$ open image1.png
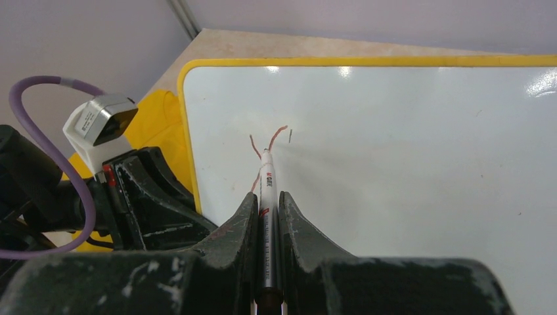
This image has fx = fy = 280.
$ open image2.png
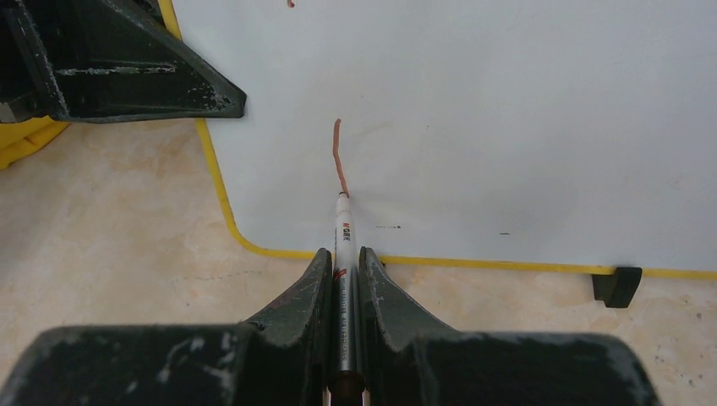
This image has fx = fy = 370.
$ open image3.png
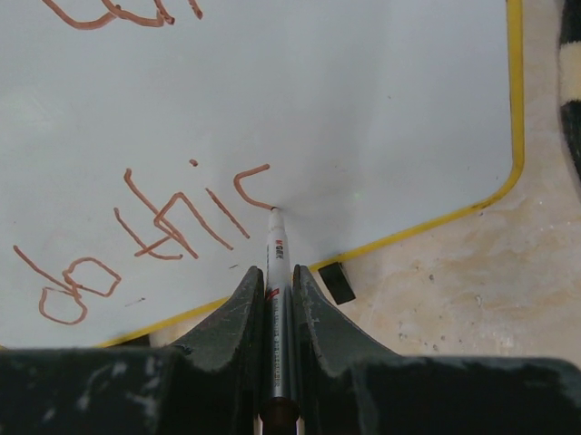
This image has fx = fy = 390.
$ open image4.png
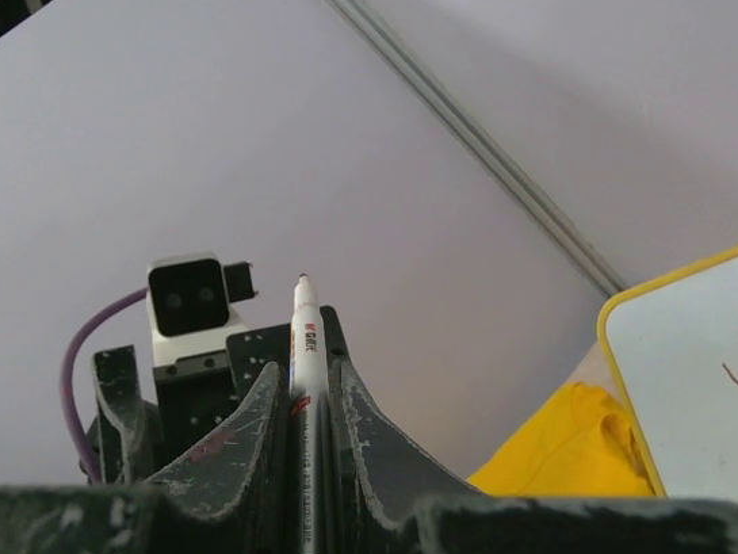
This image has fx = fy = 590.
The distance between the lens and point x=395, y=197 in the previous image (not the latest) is 8.6 inches.
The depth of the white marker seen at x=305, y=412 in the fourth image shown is 4.8 inches.
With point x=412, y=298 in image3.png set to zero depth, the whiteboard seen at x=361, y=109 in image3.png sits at -2.5 inches.
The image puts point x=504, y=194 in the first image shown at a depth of 7.6 inches.
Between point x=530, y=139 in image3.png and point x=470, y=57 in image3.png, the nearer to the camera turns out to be point x=470, y=57 in image3.png.
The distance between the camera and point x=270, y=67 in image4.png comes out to 35.2 inches.
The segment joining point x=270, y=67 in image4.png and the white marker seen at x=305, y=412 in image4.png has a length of 33.8 inches.
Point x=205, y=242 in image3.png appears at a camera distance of 8.9 inches.
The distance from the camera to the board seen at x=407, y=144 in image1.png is 7.8 inches.
